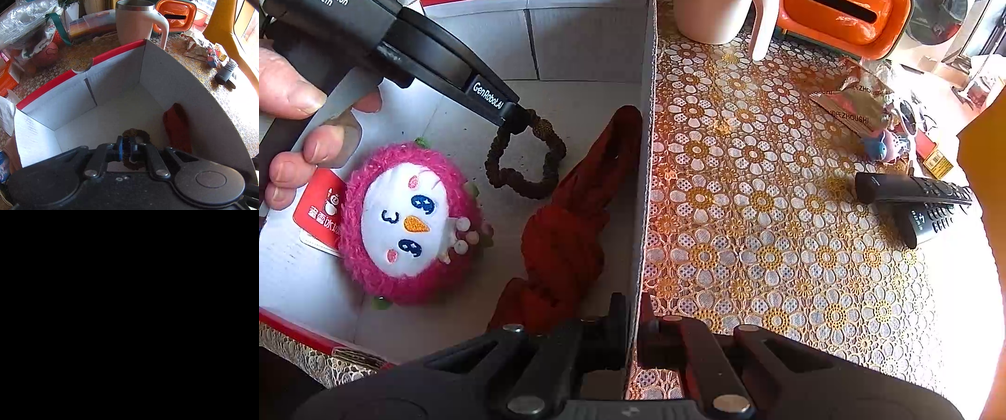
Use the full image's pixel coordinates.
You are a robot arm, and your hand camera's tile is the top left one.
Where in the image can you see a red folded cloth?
(176, 126)

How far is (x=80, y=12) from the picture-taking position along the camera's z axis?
1.015m

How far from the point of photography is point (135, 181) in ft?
0.181

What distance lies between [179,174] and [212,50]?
37.0cm

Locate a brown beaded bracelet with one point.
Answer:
[137, 134]

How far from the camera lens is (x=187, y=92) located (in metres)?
0.144

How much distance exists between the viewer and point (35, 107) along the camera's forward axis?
118 millimetres

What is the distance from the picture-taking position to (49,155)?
131mm

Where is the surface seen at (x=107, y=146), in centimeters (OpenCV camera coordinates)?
(-1.7, 2.9, 9.5)

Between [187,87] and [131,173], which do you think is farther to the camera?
[187,87]

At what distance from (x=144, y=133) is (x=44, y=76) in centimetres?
28.1

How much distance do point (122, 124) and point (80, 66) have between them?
178 millimetres

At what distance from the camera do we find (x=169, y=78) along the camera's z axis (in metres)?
0.159

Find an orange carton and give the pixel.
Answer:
(6,77)

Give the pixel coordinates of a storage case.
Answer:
(92, 26)

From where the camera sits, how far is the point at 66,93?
0.455ft

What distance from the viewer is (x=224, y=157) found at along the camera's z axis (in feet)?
0.391

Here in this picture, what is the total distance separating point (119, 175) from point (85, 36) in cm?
36.8

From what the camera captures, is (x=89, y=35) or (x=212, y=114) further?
(x=89, y=35)

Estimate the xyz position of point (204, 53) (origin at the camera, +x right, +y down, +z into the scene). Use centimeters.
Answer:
(22.5, -16.8, 27.3)

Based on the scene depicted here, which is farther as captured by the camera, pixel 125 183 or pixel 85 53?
pixel 85 53
